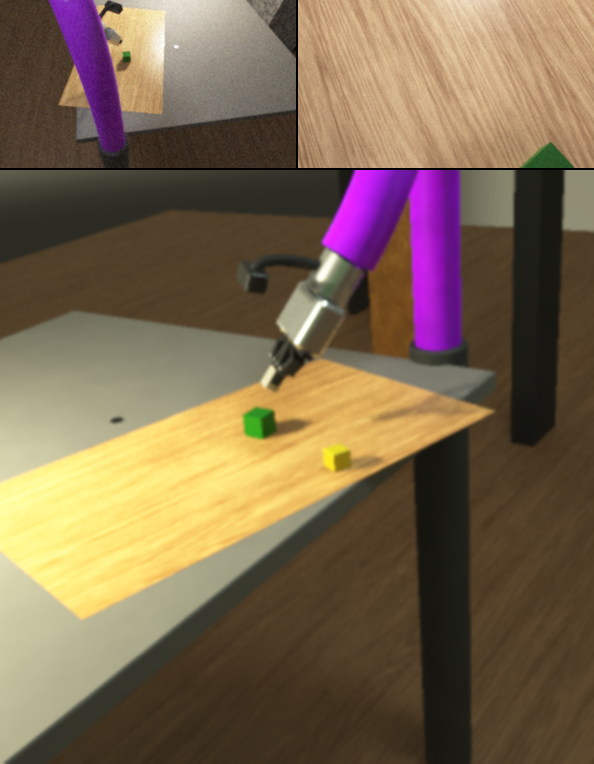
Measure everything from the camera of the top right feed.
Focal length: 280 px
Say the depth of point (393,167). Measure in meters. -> 0.201 meters
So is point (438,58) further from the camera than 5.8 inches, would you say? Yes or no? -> Yes
